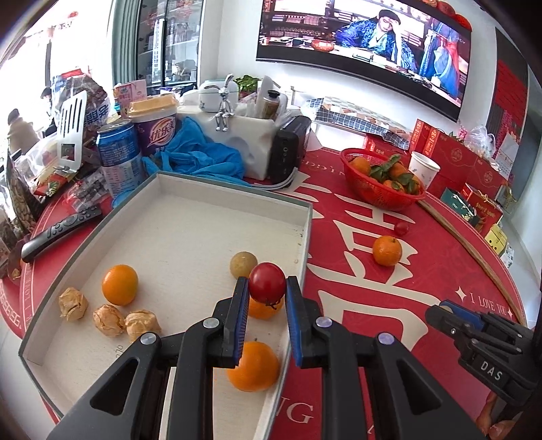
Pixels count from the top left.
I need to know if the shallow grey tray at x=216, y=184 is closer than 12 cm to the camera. No
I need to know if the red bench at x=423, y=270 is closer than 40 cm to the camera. Yes
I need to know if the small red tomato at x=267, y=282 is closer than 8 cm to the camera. No
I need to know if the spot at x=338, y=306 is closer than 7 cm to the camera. No
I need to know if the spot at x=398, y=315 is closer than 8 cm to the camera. No
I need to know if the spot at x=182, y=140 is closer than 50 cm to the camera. Yes
